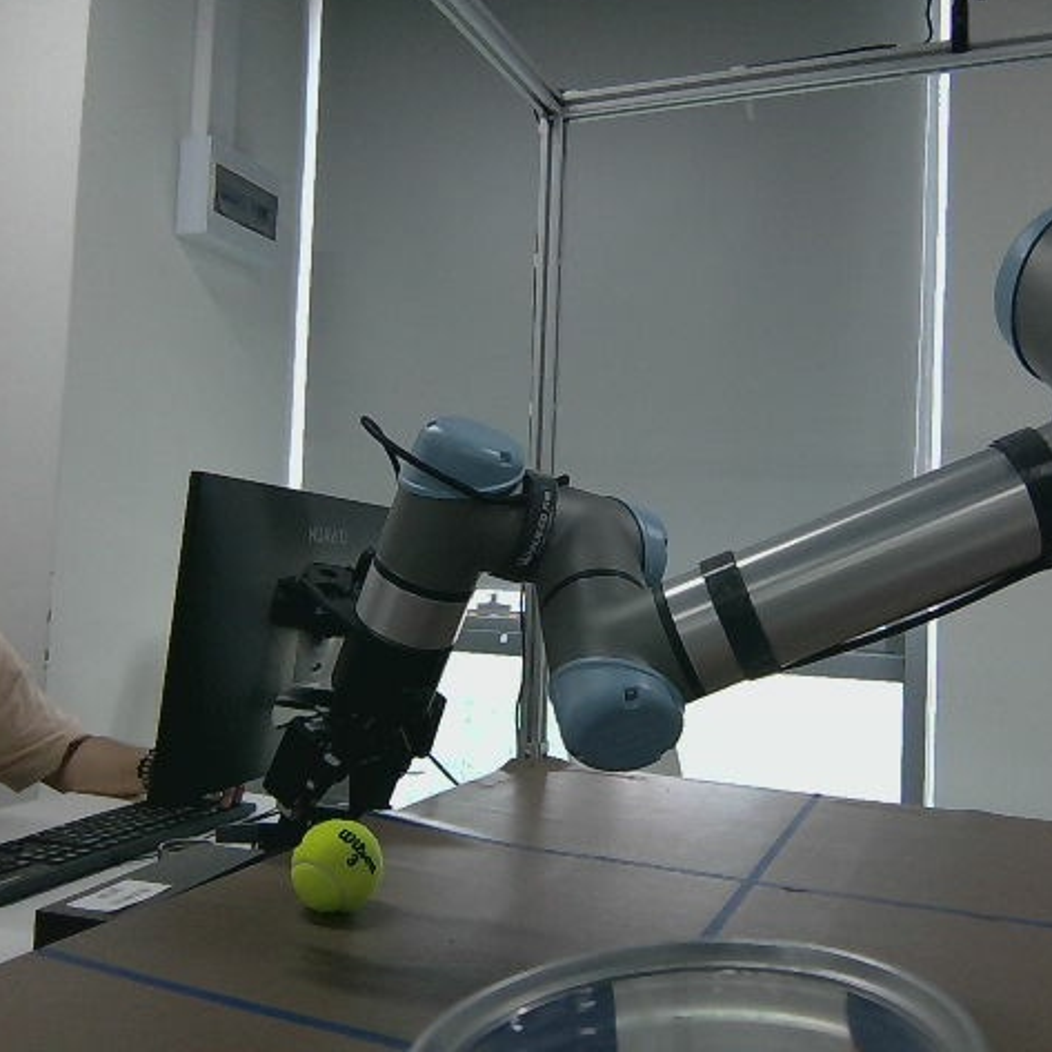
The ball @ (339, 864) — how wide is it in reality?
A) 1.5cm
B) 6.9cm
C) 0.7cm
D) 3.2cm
B)
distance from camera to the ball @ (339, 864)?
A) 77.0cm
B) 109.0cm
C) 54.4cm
A)
